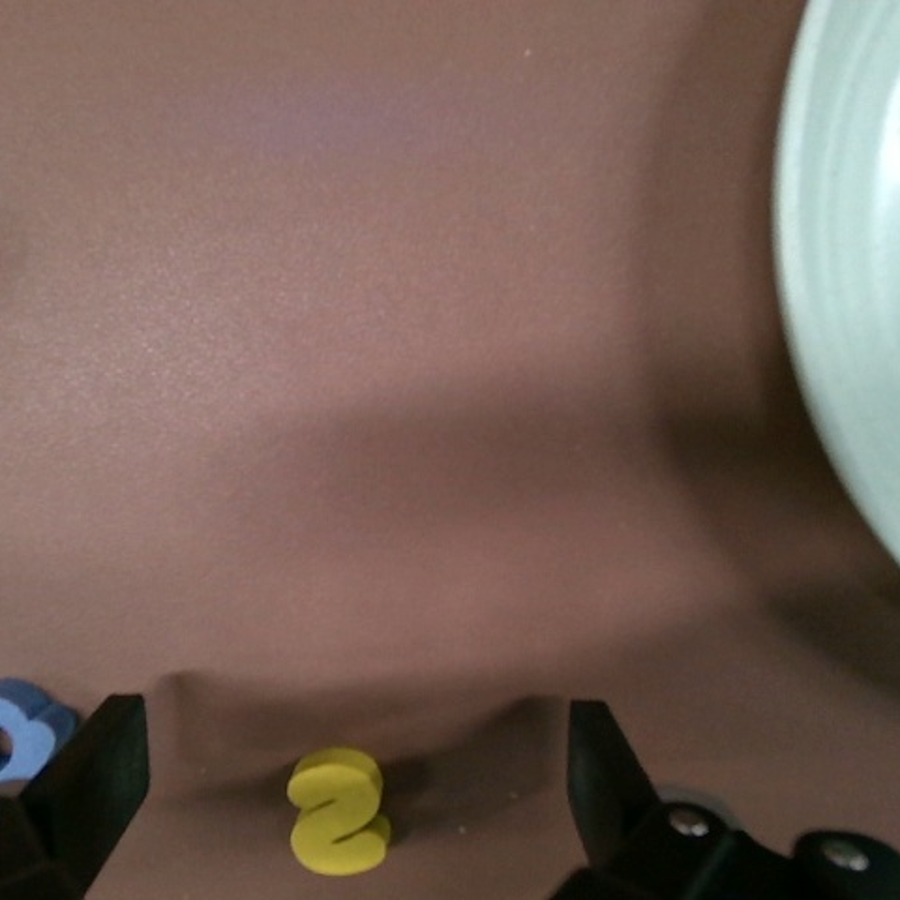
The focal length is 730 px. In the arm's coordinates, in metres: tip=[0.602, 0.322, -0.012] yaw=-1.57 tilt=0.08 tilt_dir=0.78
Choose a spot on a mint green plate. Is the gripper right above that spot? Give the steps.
Mint green plate: at (891, 141)
Spot straight below the gripper: (363, 717)
Offset right in the picture ≈ 0.102 m
Offset up in the picture ≈ 0.118 m
Picture right, in the arm's axes = (cos(yaw), sin(yaw)) = (cos(-1.57), sin(-1.57)) = (0.001, -1.000)
Picture up, in the arm's axes = (-sin(yaw), cos(yaw)) = (1.000, 0.001)
Move = offset right * picture right + offset up * picture up = 0.102 * (0.001, -1.000) + 0.118 * (1.000, 0.001) = (0.118, -0.102) m
Goal = tip + move = (0.602, 0.322) + (0.118, -0.102) = (0.720, 0.220) m
Distance to move = sqrt(0.118^2 + (-0.102)^2) = 0.156 m
Lined up (within 0.02 m)? 0.156 >= 0.02, so no
